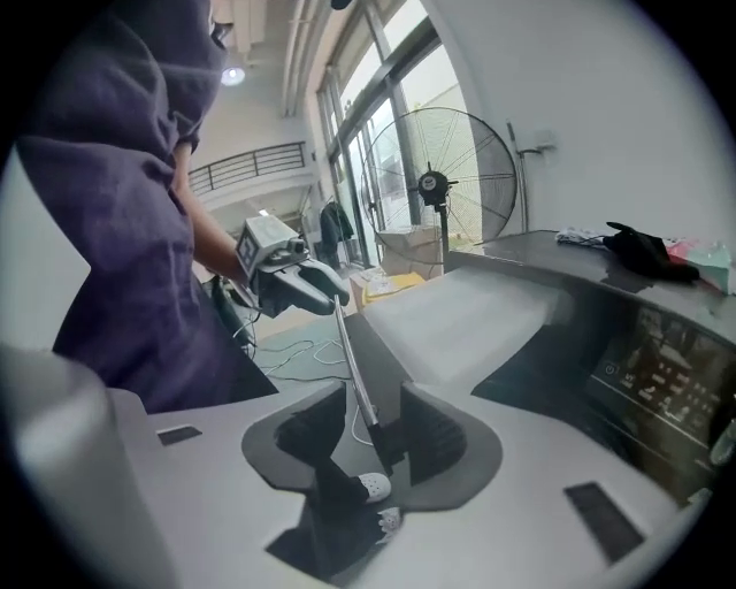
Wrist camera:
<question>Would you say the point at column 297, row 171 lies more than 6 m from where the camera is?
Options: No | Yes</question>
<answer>No</answer>
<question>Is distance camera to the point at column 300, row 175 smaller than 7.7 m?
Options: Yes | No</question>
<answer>Yes</answer>
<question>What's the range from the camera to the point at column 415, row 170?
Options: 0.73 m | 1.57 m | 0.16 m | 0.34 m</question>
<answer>1.57 m</answer>
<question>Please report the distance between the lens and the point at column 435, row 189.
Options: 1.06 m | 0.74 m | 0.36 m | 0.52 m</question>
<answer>0.74 m</answer>
